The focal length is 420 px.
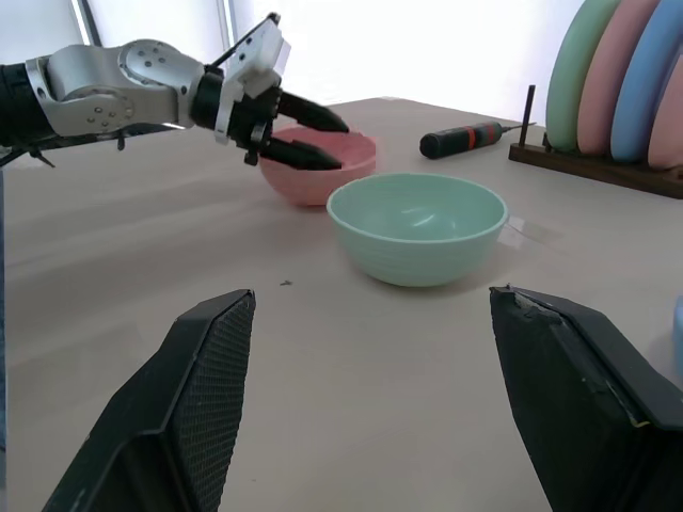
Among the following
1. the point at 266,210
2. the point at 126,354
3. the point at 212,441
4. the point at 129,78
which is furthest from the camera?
the point at 266,210

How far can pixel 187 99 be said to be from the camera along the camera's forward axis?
36.3 centimetres

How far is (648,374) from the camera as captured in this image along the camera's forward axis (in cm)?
6.1

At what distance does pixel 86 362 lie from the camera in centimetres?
25.7

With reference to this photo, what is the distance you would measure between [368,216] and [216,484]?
11.54 inches

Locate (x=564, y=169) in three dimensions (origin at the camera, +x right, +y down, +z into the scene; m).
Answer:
(0.282, -0.107, 0.517)

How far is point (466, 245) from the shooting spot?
10.58 inches

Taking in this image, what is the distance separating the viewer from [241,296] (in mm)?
94

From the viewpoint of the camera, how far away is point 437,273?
0.929 feet

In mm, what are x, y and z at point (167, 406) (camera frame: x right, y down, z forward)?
(-24, 21, 59)

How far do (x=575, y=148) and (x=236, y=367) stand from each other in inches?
21.97

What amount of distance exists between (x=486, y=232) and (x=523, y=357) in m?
0.199

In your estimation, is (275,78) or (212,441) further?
(275,78)

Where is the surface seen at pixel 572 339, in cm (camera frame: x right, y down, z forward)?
(3.9, 1.4, 6.9)

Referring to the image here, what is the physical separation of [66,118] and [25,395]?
0.717ft

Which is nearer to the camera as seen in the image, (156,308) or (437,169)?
(156,308)

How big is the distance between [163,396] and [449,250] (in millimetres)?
229

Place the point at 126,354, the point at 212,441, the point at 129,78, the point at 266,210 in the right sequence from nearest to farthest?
the point at 212,441
the point at 126,354
the point at 129,78
the point at 266,210

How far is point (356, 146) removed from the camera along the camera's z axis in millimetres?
468

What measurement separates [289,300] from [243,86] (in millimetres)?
184

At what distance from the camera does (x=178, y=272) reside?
1.120 ft

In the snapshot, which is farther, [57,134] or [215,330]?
[57,134]

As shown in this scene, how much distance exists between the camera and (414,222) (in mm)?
370
